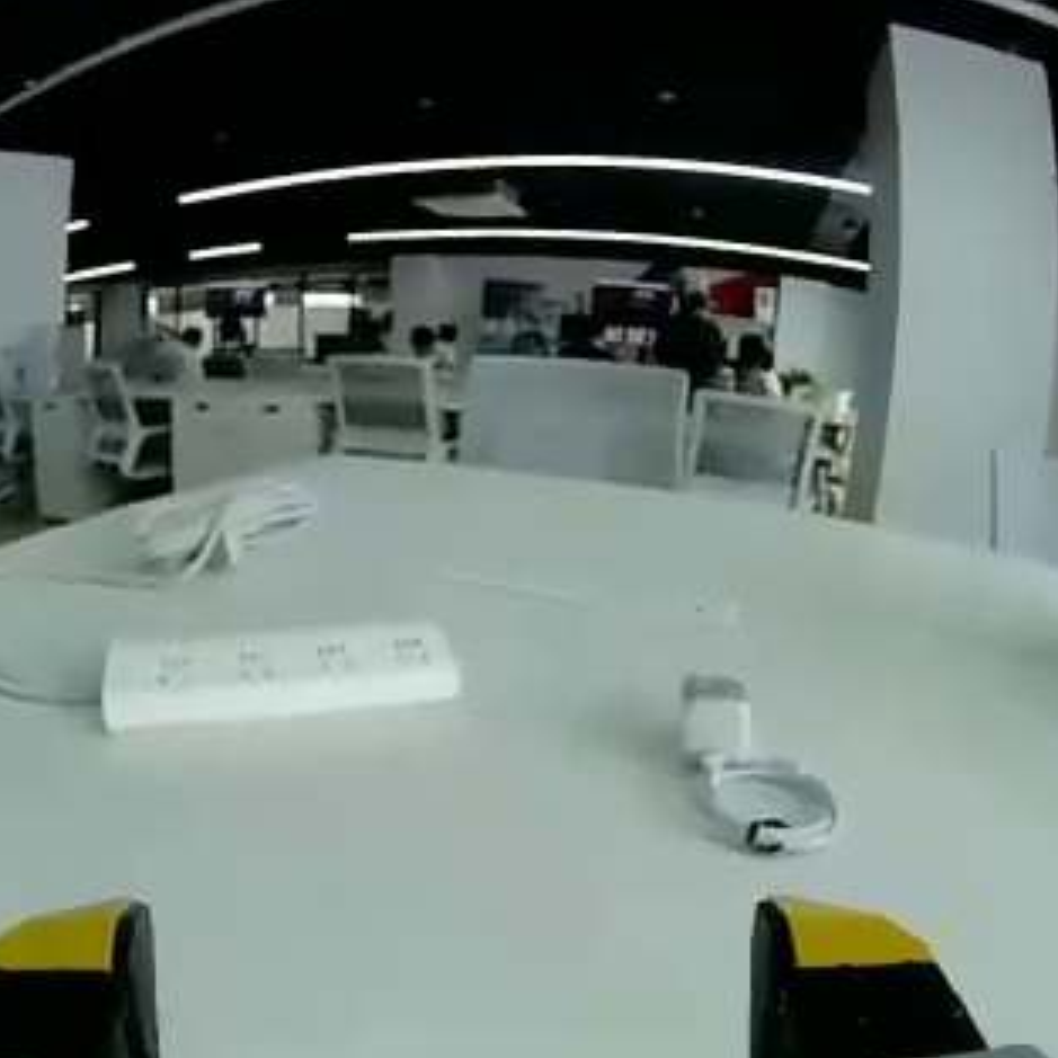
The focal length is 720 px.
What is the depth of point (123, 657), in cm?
37.8
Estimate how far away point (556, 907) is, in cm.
25.7
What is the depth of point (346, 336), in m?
4.95
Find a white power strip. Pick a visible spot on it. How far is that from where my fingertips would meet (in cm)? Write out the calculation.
Where the fingertips would meet: at (513, 902), depth ~ 12.8 cm
White power strip: at (366, 664), depth ~ 40.1 cm
Ahead = object depth - fingertip depth = 40.1 - 12.8 = 27.3 cm
Right of the fingertips ~ -6.0 cm
Down from the fingertips ~ -2.5 cm
Straight-line distance = sqrt(ahead**2 + right**2 + down**2) = sqrt(27.3**2 + (-6.0)**2 + (-2.5)**2) = 28.1 cm
